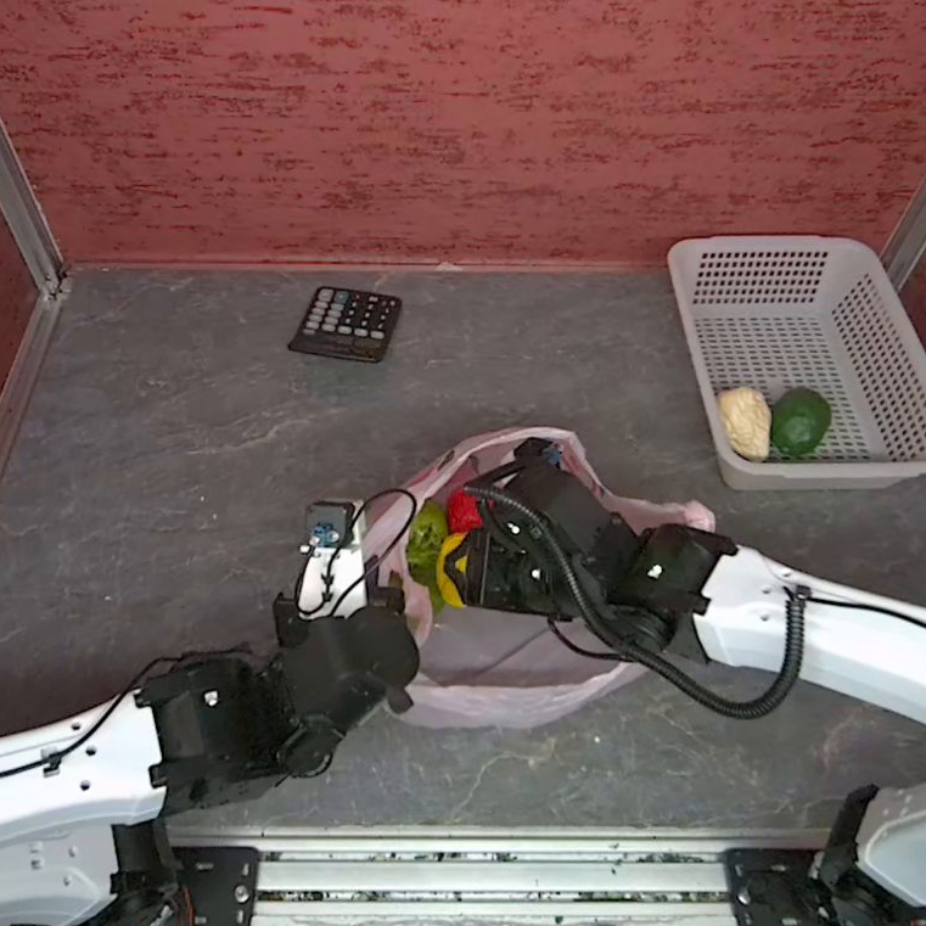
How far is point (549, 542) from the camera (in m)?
0.611
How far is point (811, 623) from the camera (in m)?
0.521
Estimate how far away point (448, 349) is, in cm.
115.7
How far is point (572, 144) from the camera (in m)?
1.104
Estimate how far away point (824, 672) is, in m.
0.518
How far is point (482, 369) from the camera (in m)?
1.134
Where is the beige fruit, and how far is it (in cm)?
(746, 417), 101.2 cm
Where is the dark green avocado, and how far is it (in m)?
(801, 420), 1.001 m
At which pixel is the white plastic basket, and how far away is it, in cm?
(823, 314), 118.1 cm
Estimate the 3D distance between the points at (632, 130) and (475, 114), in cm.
19.7
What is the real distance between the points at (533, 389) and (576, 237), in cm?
24.7
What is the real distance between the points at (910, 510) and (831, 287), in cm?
30.7
